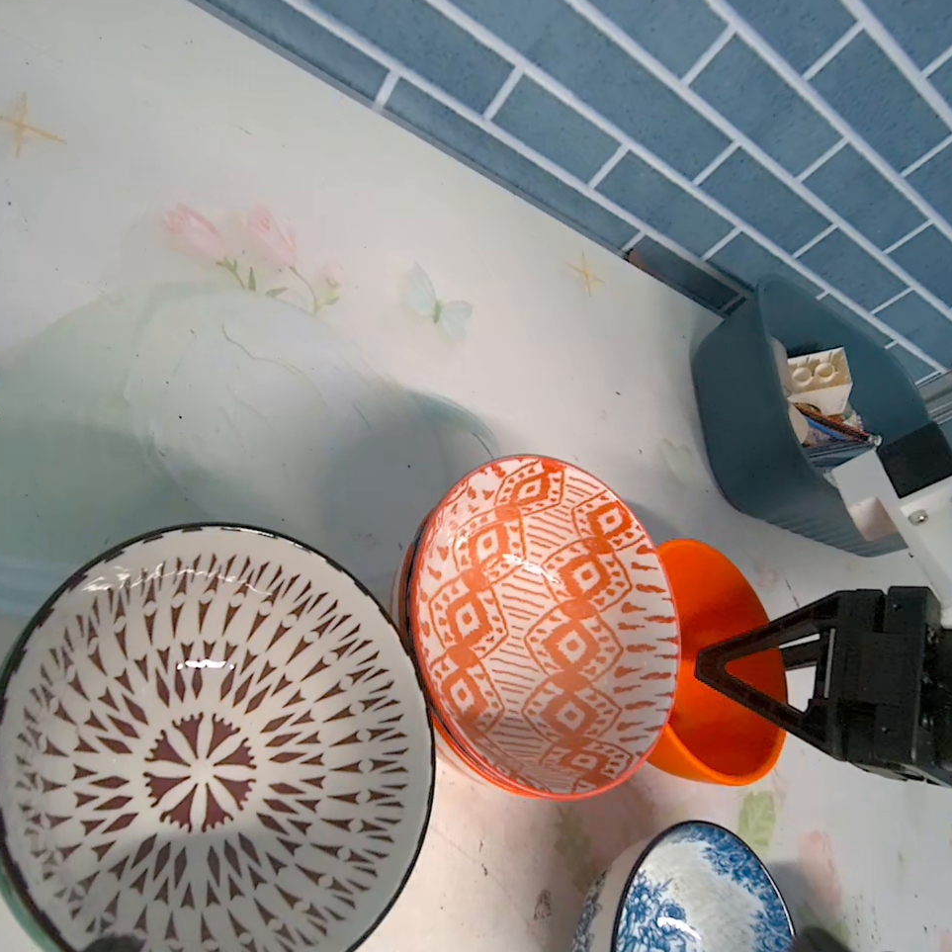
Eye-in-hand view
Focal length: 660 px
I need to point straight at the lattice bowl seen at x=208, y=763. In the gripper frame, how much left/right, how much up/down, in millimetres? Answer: Left 79 mm, then down 59 mm.
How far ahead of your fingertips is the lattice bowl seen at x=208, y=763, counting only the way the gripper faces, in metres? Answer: About 0.099 m.
